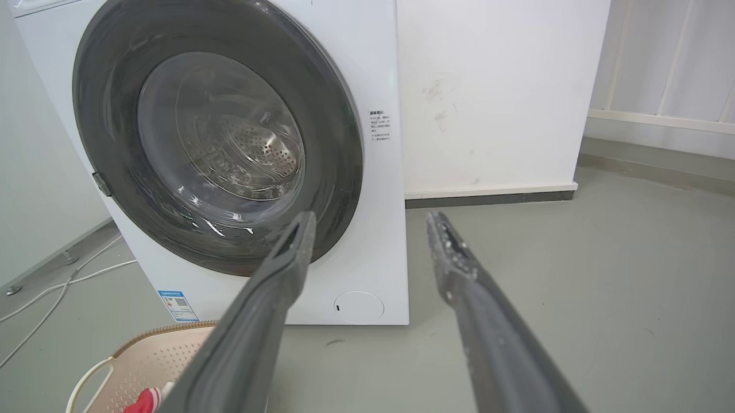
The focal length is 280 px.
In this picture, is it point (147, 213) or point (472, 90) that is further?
point (472, 90)

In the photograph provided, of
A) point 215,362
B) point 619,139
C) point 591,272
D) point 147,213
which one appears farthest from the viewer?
point 619,139

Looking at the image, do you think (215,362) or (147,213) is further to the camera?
(147,213)

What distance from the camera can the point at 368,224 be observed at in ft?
1.756

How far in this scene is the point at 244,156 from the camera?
544mm

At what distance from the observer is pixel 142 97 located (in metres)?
0.461

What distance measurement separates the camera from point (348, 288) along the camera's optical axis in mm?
629

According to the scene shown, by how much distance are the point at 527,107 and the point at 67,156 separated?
5.917 ft

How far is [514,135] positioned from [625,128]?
0.804m

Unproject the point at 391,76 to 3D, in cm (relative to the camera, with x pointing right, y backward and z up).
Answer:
(3.8, -40.8, 18.2)

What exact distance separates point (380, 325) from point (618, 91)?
147.3 cm

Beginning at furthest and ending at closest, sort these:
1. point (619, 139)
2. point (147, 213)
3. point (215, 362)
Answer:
point (619, 139) → point (147, 213) → point (215, 362)

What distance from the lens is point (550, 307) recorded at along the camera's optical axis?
703 mm

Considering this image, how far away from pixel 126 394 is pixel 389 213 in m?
0.620

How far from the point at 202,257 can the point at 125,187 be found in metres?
0.189

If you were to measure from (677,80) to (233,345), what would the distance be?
1.763m

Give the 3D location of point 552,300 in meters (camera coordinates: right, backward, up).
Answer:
(0.483, -0.721, -0.253)

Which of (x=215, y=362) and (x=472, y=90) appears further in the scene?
(x=472, y=90)

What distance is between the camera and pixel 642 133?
4.328 feet

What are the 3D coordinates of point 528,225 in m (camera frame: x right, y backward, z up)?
(0.591, -1.020, -0.082)

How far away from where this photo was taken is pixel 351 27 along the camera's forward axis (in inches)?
15.08

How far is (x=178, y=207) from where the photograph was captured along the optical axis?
1.797 feet

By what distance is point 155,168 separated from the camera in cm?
52.5
